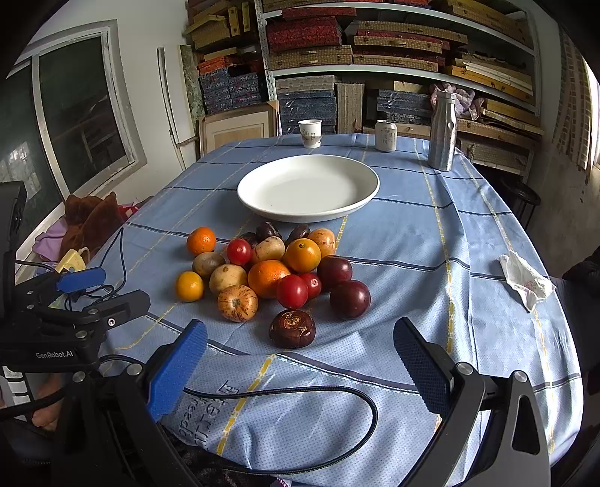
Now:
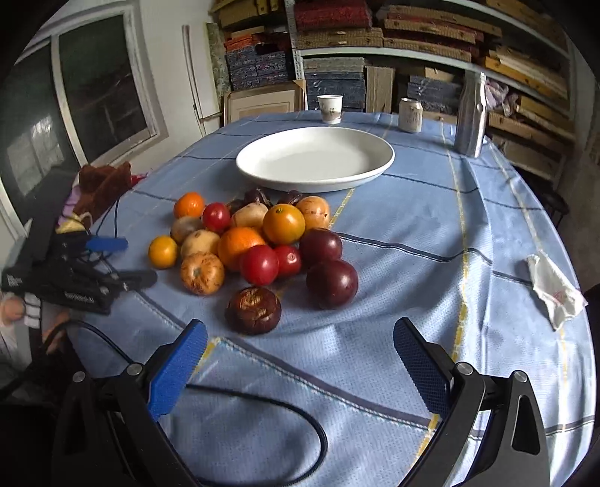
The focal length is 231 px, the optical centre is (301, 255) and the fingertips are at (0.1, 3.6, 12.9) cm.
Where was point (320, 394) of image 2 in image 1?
[360, 383]
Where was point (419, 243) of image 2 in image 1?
[409, 258]
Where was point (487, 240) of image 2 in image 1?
[464, 249]
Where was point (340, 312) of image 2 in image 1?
[359, 320]
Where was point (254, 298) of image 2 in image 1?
[293, 319]
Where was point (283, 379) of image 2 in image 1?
[330, 377]
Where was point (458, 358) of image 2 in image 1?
[452, 342]
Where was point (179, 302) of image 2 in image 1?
[220, 330]
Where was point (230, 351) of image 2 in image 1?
[285, 363]
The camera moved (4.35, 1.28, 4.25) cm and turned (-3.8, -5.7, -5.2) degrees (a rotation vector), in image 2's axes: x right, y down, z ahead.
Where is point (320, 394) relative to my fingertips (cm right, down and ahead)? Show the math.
In image 1: (360, 383)
Lens distortion: too large to triangulate
Estimated depth ≈ 12.4 cm
Right of the camera ≈ 1.2 cm
Down from the camera ≈ 8.6 cm
Offset = (right, down, depth) − fingertips = (1.2, 8.6, 12.4) − (0.1, 3.6, 12.9) = (1.1, 5.0, -0.5) cm
Is that point where the fingertips would close? no
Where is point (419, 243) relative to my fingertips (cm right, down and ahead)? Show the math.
In image 1: (409, 258)
Lens distortion: small
Without the rotation = (409, 258) rotated by (3.8, 5.7, 5.2) degrees = (438, 254)
Disparity in x = 438 − 419 = 19 px
Pixels from centre = 438 − 301 = 137 px
Depth = (focal length × move right − pixels from centre × move ahead) ÷ disparity = (231 × 4.35 − 137 × 4.25) ÷ 19 = (1004.85 − 582.25) ÷ 19 = 422.6 ÷ 19 = 22.2 cm
Right of the camera ≈ 12.4 cm
Down from the camera ≈ -1.2 cm
Offset = (right, down, depth) − fingertips = (12.4, -1.2, 22.2) − (0.1, 3.6, 12.9) = (12.3, -4.8, 9.3) cm
Is that point where the fingertips would close? no
